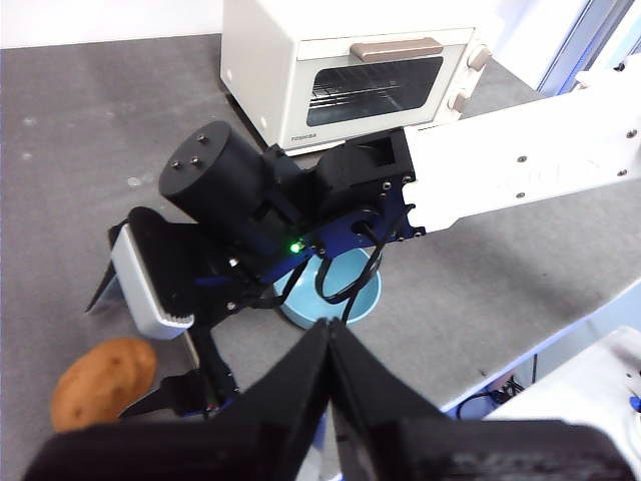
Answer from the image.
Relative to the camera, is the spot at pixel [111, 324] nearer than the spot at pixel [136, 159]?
yes
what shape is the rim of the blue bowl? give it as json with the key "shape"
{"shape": "round"}
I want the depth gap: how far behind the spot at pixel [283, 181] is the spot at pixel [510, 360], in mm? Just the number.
233
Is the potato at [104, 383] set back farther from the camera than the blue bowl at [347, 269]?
no
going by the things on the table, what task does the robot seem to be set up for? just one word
cooking
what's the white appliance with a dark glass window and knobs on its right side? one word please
oven
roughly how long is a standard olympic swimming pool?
an olympic swimming pool is 50 metres long.
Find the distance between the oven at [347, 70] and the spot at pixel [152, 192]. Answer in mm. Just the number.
296
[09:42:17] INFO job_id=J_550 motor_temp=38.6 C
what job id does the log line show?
the job id is J_550
